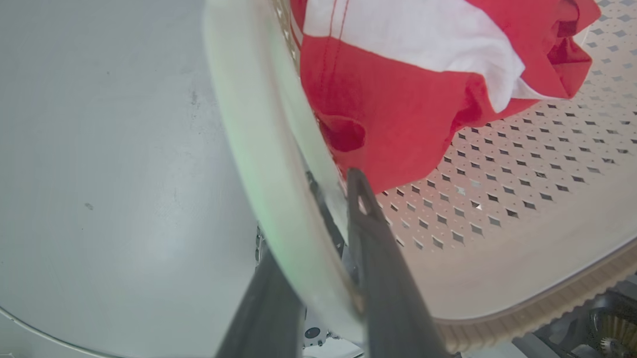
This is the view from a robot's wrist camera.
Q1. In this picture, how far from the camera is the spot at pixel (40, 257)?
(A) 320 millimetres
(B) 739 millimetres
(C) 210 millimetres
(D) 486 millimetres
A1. (D) 486 millimetres

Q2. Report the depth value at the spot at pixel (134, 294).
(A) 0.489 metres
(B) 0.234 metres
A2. (A) 0.489 metres

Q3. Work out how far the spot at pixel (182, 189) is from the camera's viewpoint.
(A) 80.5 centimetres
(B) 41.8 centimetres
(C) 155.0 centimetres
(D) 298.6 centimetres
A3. (B) 41.8 centimetres

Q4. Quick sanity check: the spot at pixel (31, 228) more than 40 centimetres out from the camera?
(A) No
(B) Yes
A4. (B) Yes

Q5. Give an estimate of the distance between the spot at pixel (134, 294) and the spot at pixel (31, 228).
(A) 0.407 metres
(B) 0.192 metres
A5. (B) 0.192 metres

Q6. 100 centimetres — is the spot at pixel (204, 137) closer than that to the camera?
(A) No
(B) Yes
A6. (B) Yes

